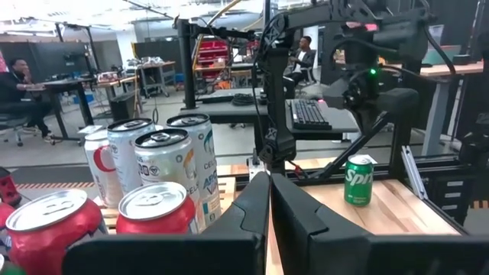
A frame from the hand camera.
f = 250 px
1. From the camera's view, which of left or right makes the statement 'the Sprite can at x=359, y=169 lies to the ___ of the red can at x=157, y=208' true?
Right.
2. Looking at this photo, which side of the Sprite can at x=359, y=169 holds the red can at x=157, y=208, left or right?
Left.
